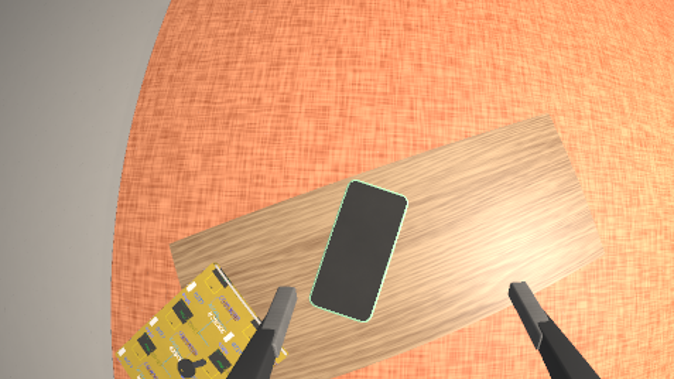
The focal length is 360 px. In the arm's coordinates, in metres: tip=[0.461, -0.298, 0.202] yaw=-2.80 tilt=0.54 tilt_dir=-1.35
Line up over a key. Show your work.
Key: at (190, 366)
Where the gripper would land: (375, 276)
Gap right in the image ≈ -0.225 m
Gap up in the image ≈ -0.115 m
Image right, in the arm's axes = (cos(yaw), sin(yaw)) = (cos(-2.80), sin(-2.80)) = (-0.942, -0.335)
Image up, in the arm's axes = (-sin(yaw), cos(yaw)) = (0.335, -0.942)
Move = gap right · image right + gap up · image up = -0.225 · (-0.942, -0.335) + (-0.115) · (0.335, -0.942) = (0.173, 0.184) m
Target = tip + move = (0.461, -0.298) + (0.173, 0.184) = (0.634, -0.114) m
Length of the move = √(0.173² + 0.184²) = 0.253 m
Lined up before moving (within 0.02 m)? 0.253 ≥ 0.02, so no
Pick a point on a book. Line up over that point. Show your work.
Book: at (191, 335)
Where the gripper would land: (375, 276)
Gap right in the image ≈ -0.220 m
Gap up in the image ≈ -0.077 m
Image right, in the arm's axes = (cos(yaw), sin(yaw)) = (cos(-2.80), sin(-2.80)) = (-0.942, -0.335)
Image up, in the arm's axes = (-sin(yaw), cos(yaw)) = (0.335, -0.942)
Move = gap right · image right + gap up · image up = -0.220 · (-0.942, -0.335) + (-0.077) · (0.335, -0.942) = (0.181, 0.146) m
Target = tip + move = (0.461, -0.298) + (0.181, 0.146) = (0.642, -0.152) m
Length of the move = √(0.181² + 0.146²) = 0.233 m
Lined up before moving (within 0.02 m)? 0.233 ≥ 0.02, so no
